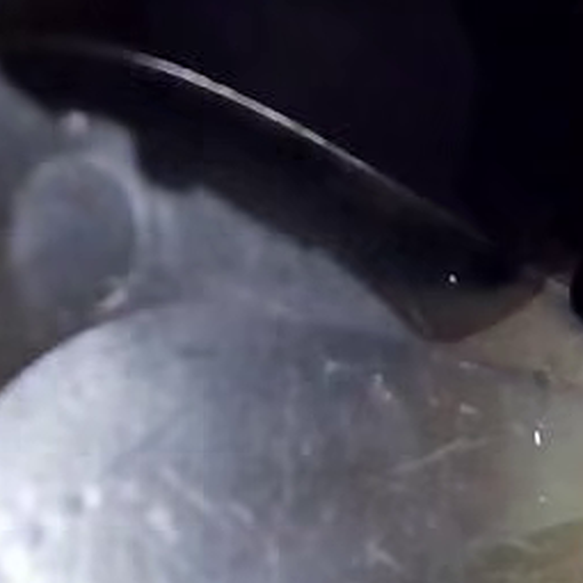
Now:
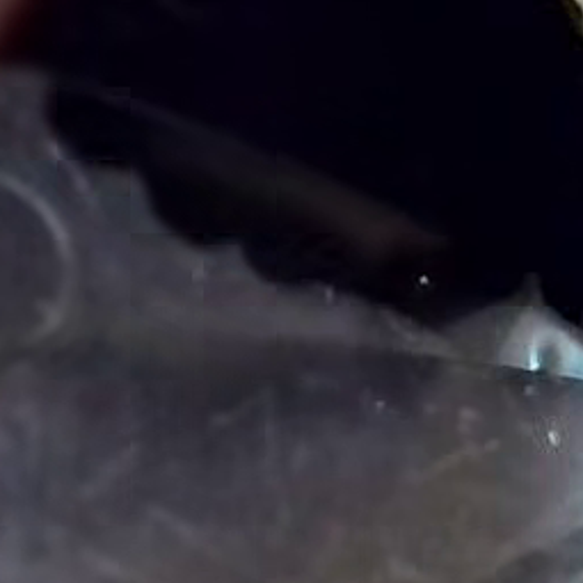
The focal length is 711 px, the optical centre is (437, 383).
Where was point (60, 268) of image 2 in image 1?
moved
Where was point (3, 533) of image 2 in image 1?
moved
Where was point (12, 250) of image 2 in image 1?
moved
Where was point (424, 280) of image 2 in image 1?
moved
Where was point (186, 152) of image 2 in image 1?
moved
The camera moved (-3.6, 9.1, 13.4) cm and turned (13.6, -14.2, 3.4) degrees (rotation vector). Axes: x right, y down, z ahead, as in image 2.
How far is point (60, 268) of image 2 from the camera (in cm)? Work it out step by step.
Match in image 1: it moved, so can't triangulate
Depth ≈ 7.8 cm
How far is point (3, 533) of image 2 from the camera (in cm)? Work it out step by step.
Match in image 1: it moved, so can't triangulate
Depth ≈ 6.9 cm
